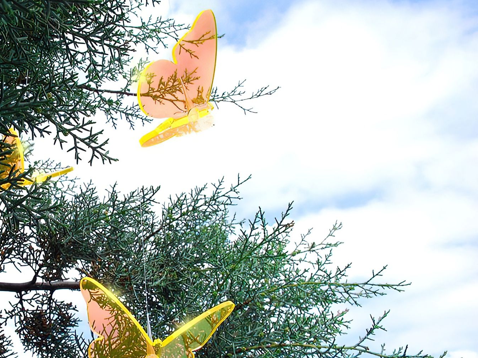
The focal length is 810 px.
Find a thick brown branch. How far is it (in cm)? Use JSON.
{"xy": [8, 288], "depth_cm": 76.0}
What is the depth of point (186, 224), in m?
0.762
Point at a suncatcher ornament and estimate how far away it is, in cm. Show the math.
Location: (138, 346)
Opposite edges: (92, 329), (198, 348)
Apparent size = sqrt((198 - 92)^2 + (348 - 329)^2) = 108 px
True size: about 7.9 cm
Depth = focal length * true size / apparent size = 810 * 7.9 / 108 = 59.2 cm
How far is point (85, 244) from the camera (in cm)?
72.8
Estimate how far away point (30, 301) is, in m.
0.783
